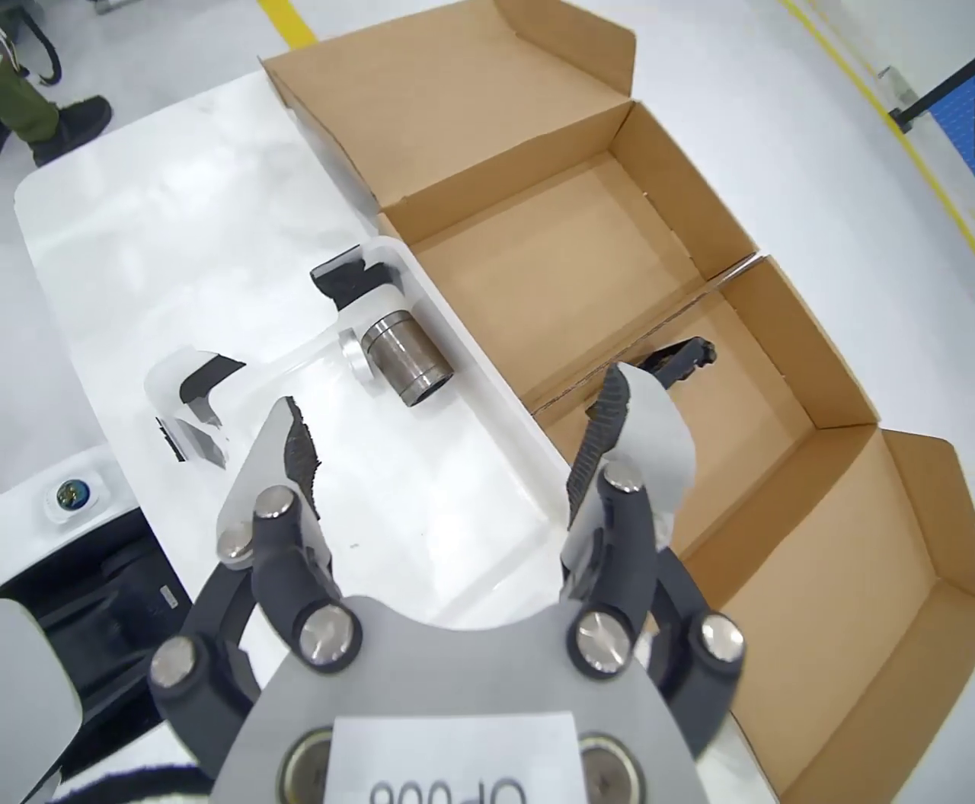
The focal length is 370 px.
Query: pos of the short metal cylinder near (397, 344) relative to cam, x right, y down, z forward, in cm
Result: (-5.8, -3.8, 30.0)
